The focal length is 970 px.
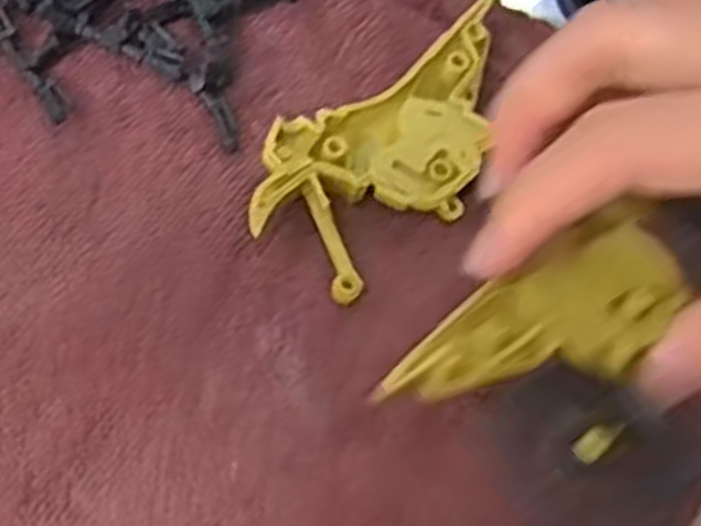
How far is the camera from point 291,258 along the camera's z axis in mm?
276

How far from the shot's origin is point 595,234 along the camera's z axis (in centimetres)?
24.9

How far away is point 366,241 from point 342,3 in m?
0.077

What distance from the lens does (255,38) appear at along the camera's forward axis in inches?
11.95

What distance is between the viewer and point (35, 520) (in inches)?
9.41

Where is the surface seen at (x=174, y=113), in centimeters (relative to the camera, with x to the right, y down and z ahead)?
(-5.3, -4.5, 28.9)

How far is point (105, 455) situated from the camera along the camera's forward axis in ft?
0.815

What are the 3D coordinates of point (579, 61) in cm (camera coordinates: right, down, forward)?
(4.8, -4.4, 22.3)

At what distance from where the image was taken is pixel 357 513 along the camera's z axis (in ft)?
0.825

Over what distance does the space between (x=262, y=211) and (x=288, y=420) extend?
2.23 inches

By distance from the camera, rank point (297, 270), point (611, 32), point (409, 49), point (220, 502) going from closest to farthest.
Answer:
point (611, 32) → point (220, 502) → point (297, 270) → point (409, 49)

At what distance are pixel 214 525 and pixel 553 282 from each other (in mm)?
102

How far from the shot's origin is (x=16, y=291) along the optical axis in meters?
0.261

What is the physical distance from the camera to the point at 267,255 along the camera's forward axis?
0.275 m

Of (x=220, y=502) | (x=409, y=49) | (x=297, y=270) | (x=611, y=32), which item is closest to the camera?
(x=611, y=32)

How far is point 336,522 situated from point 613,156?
4.38 inches

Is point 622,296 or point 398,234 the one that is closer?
point 622,296

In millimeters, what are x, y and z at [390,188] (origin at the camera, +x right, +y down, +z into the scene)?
(10, -21, 278)

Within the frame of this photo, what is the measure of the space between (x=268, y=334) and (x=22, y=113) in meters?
0.101

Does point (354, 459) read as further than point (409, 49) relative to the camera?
No

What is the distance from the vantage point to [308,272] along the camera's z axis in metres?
0.275

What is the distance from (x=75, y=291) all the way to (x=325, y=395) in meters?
0.074
